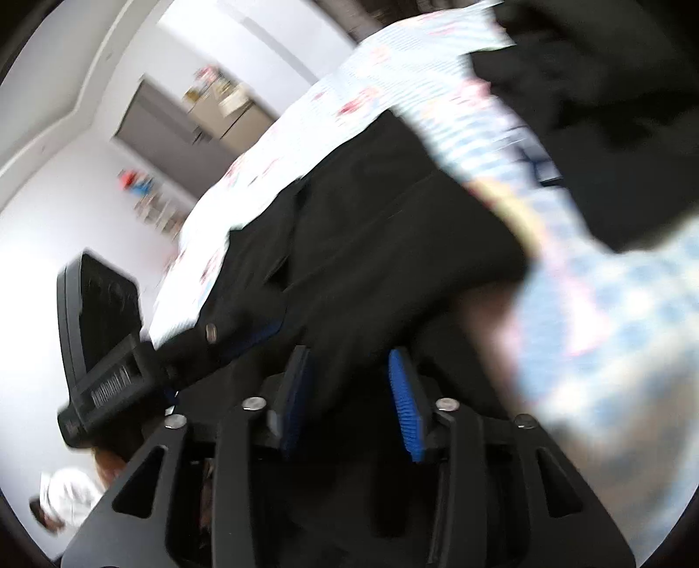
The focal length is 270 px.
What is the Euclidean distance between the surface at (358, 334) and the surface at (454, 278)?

7.5 cm

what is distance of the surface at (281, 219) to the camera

38.2 cm

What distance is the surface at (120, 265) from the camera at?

171.9 cm

